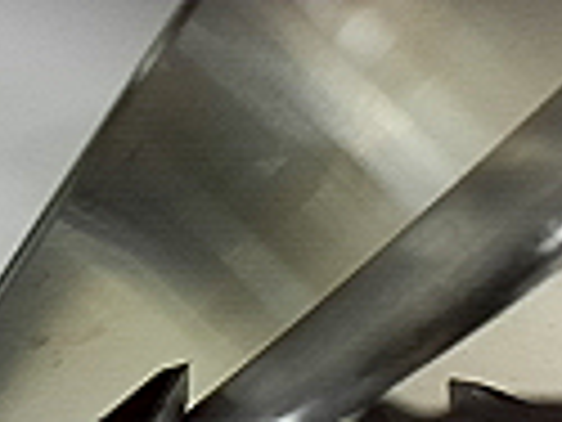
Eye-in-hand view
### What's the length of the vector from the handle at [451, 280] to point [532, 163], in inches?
1.2

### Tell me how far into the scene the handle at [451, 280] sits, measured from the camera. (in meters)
0.086

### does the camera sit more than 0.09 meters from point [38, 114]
yes

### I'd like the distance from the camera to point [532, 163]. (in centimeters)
8.9

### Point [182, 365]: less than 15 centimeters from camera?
yes

